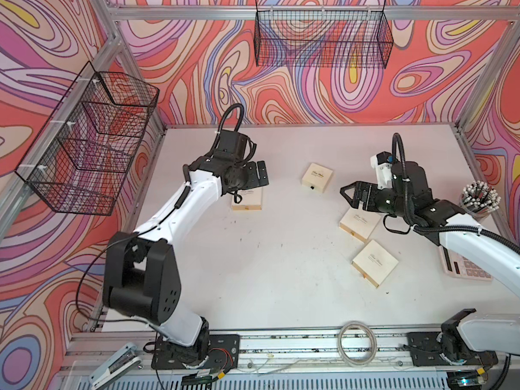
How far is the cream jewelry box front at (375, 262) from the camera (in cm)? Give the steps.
True span ≈ 9.2 cm
Opposite edges: (362, 250), (388, 275)
Span in pixels = sqrt((388 - 362)^2 + (275 - 250)^2) = 36 px
Focal length ≈ 320 px
Depth = focal length * true span / span in pixels = 320 * 9.2 / 36 = 81.8 cm
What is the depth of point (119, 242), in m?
0.444
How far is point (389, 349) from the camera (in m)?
0.762
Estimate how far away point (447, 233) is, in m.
0.569
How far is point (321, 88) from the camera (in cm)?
114.1
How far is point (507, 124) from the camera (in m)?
1.005
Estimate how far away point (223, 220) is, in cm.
96.6
